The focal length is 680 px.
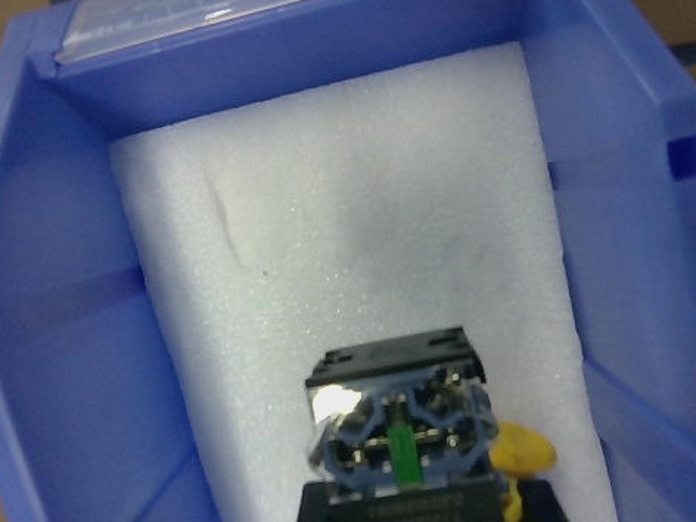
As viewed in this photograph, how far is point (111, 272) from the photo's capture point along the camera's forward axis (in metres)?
0.265

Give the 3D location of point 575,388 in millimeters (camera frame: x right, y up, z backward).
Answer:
(96, -54, -283)

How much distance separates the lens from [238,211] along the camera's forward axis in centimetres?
28.6

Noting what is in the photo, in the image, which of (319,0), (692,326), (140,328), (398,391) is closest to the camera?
(398,391)

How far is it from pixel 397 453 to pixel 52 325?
0.135 m

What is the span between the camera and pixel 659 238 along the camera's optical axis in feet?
0.592

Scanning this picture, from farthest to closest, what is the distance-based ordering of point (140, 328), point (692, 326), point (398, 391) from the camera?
point (140, 328), point (692, 326), point (398, 391)

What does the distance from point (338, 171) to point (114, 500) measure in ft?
0.484

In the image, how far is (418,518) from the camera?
0.129 meters

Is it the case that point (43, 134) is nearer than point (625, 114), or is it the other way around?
point (625, 114)

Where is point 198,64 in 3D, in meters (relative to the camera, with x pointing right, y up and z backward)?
(-0.054, 0.072, -0.253)

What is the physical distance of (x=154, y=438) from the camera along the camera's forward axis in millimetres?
262

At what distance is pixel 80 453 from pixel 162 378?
70 mm

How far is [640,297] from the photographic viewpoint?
0.670ft

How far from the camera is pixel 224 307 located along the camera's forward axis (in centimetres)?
28.9

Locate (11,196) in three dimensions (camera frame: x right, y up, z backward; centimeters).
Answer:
(-10.3, 2.0, -21.3)

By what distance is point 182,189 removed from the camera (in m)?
0.286

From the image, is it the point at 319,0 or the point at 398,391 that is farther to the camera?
the point at 319,0

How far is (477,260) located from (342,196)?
61 mm

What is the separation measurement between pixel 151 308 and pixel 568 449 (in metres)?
0.186

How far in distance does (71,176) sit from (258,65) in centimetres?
8.0

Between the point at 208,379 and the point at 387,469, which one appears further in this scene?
the point at 208,379

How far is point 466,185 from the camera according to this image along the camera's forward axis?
0.912ft
